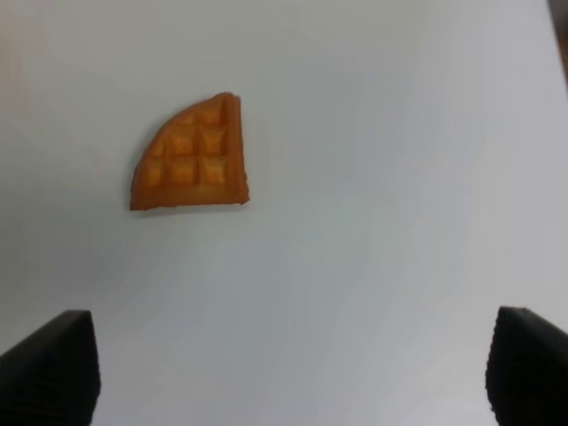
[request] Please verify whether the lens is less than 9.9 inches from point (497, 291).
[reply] No
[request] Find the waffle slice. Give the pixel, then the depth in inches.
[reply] (188, 156), 15.1 inches
